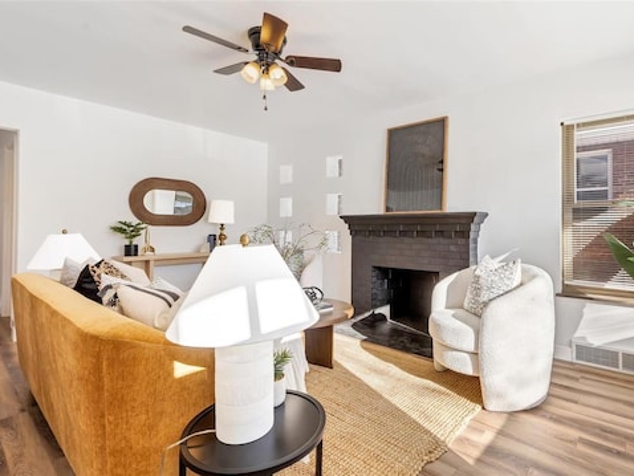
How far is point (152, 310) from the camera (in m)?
1.501
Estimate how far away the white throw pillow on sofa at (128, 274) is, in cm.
223.1
